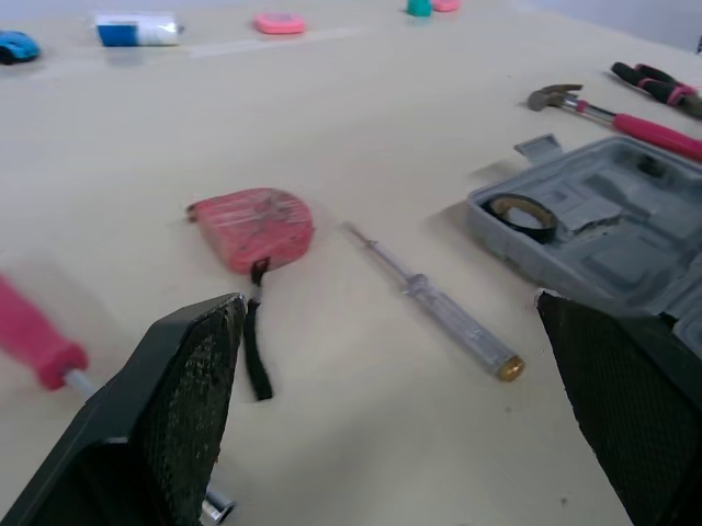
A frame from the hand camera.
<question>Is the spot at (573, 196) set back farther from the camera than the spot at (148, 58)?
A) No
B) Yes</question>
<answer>A) No</answer>
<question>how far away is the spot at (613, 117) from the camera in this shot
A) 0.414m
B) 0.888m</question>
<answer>A) 0.414m</answer>
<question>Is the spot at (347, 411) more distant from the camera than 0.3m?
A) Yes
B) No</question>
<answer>B) No</answer>
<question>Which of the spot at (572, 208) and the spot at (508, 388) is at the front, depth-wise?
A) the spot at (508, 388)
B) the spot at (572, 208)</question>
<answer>A) the spot at (508, 388)</answer>
